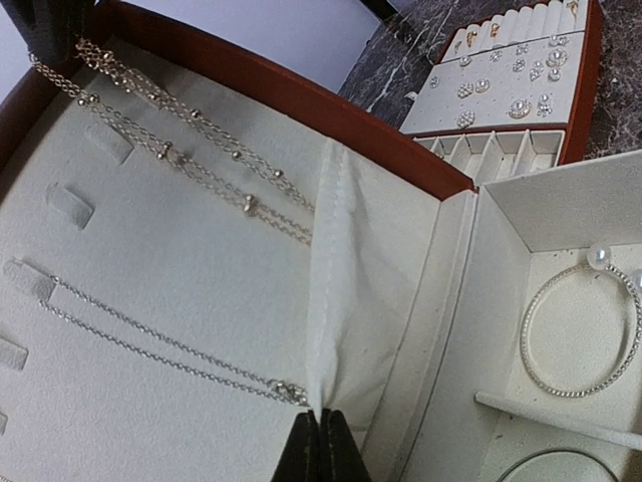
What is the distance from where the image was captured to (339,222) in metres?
0.12

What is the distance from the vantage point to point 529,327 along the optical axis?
13.2 centimetres

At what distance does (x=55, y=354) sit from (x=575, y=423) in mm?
171

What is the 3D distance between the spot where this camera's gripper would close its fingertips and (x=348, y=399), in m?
0.01

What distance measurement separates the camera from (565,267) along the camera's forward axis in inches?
5.06

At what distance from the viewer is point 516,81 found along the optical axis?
7.24 inches

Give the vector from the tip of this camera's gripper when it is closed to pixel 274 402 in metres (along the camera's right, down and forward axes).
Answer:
(-0.014, -0.003, 0.009)

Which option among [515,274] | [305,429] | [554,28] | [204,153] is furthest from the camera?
[554,28]

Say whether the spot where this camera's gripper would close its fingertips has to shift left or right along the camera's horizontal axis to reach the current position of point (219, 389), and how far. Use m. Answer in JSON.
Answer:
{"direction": "left", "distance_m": 0.031}

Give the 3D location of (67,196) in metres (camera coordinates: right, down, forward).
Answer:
(-0.079, -0.015, 0.091)

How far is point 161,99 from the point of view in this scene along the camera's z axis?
0.11 meters

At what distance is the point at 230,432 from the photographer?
94 mm

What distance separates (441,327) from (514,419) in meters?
0.07

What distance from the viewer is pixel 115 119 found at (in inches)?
3.99

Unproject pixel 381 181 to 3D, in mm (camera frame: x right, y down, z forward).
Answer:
(27, -24, 132)

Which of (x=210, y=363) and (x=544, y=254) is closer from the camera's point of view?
(x=210, y=363)

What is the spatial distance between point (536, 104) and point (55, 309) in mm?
246

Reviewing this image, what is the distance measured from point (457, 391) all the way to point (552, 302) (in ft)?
0.22

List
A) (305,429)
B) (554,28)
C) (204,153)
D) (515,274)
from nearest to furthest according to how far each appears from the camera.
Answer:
(305,429) < (204,153) < (515,274) < (554,28)

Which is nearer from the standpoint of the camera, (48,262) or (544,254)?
(48,262)

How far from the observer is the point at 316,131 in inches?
5.05

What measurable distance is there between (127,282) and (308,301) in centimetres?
5.9

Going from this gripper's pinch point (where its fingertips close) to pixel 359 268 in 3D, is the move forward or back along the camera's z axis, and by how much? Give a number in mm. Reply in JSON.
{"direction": "forward", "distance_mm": 23}

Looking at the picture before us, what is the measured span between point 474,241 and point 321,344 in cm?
6.6

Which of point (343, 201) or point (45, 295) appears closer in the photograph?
point (45, 295)

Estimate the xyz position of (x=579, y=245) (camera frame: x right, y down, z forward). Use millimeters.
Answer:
(120, 1, 123)

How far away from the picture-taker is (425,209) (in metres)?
0.14
